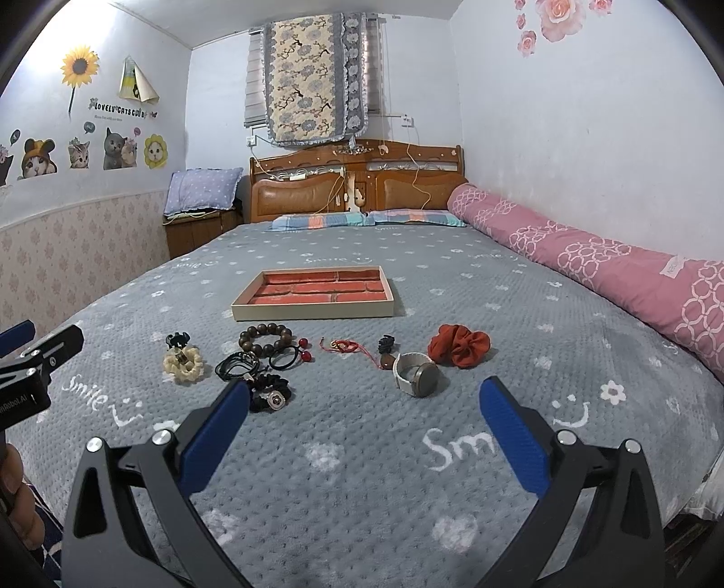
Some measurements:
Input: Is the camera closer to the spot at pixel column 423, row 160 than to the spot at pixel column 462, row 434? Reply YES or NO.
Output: NO
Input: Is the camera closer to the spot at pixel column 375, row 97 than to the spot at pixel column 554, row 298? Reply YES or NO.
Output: NO
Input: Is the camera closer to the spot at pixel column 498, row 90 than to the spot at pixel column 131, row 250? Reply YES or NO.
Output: YES
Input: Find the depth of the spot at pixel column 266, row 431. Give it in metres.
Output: 0.27 m
